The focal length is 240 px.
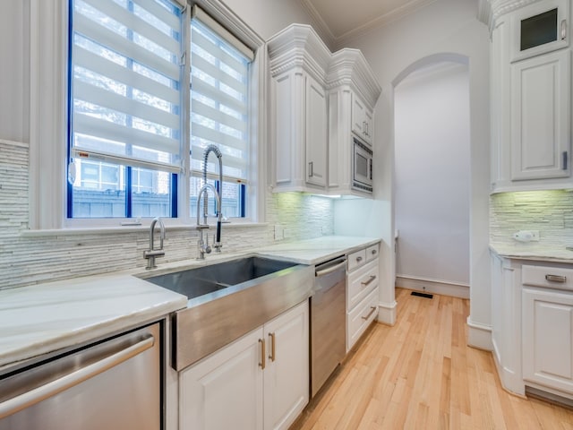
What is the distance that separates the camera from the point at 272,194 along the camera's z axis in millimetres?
2072

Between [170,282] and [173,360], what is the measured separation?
0.56 metres

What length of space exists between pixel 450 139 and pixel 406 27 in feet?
5.76

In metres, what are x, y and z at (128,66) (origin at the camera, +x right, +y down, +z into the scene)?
(-0.85, -0.80, 1.29)

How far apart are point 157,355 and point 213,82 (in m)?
1.73

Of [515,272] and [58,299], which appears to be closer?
[58,299]

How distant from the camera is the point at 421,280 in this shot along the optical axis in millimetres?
3756

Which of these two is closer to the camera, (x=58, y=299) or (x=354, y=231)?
(x=58, y=299)

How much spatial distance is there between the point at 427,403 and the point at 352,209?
1.89 meters

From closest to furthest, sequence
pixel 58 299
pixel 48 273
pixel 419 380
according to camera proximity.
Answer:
pixel 58 299 → pixel 48 273 → pixel 419 380

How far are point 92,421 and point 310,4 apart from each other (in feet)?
11.2

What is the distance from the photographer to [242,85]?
76.7 inches

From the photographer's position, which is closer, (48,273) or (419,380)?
(48,273)

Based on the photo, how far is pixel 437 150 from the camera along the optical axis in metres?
3.66

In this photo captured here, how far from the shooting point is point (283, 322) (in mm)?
1204

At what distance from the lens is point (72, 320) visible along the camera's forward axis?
0.60 m

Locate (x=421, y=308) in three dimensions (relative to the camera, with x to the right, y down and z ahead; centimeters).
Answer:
(172, 119, 306)

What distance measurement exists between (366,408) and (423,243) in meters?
2.92

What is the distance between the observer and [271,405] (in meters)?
1.13

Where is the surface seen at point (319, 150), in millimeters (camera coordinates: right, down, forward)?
(298, -591, 2184)

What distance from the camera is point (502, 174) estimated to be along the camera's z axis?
186cm

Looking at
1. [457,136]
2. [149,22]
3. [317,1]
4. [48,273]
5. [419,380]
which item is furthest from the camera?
[457,136]

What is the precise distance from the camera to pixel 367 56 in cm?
282
